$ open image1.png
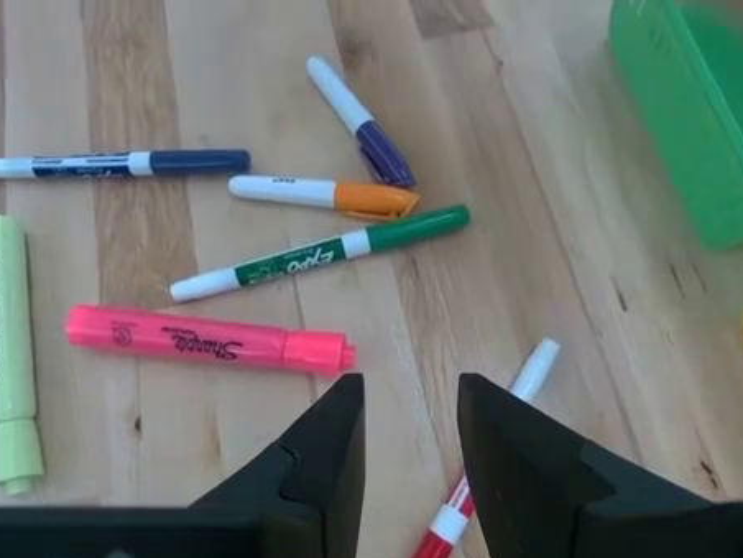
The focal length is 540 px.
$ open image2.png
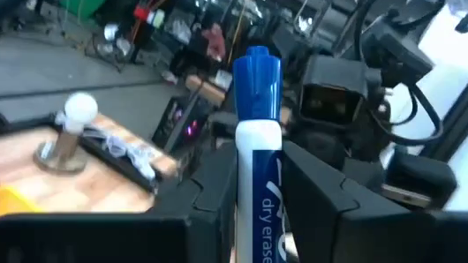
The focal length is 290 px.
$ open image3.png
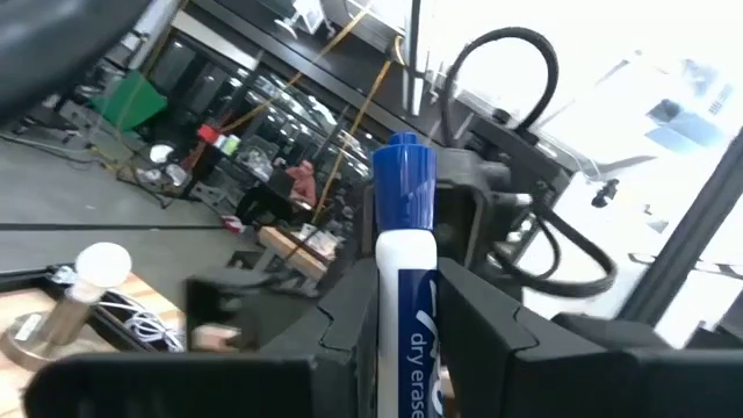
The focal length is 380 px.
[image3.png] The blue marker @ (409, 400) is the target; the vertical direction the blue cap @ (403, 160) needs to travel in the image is down.
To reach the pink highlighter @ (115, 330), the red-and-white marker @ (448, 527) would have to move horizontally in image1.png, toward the left.
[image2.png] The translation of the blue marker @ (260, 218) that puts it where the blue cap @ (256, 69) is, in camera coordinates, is 0.1 centimeters left, 4.8 centimeters up and 0.9 centimeters forward.
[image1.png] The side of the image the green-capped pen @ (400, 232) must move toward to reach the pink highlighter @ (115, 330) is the left.
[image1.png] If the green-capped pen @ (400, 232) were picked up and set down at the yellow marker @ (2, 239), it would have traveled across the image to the left.
